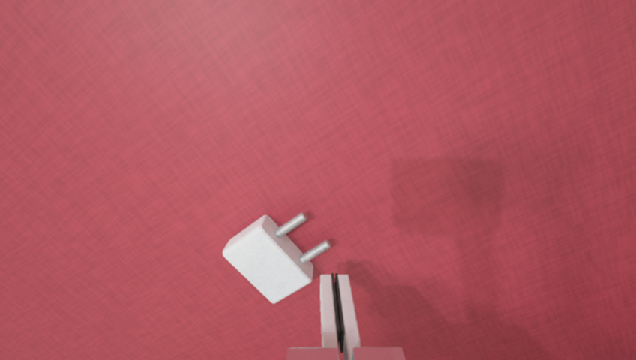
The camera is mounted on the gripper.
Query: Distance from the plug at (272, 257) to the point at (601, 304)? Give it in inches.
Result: 7.2 inches
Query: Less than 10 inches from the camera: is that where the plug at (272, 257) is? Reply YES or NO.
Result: YES
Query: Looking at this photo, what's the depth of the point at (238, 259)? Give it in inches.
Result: 4.8 inches
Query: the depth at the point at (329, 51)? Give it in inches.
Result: 4.0 inches
